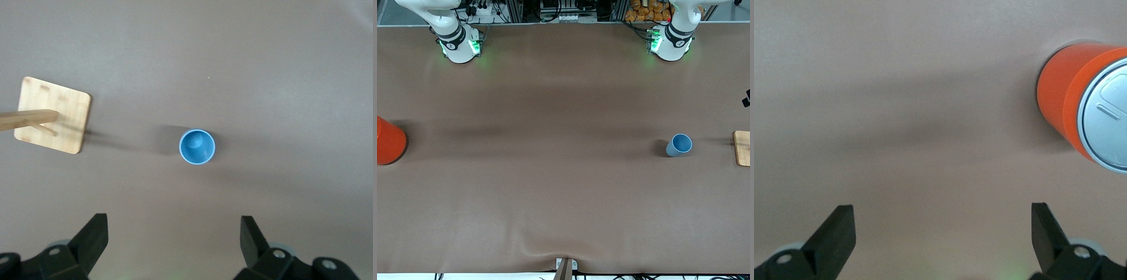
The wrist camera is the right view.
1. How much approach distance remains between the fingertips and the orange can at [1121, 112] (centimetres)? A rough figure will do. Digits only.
23
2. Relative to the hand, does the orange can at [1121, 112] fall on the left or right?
right
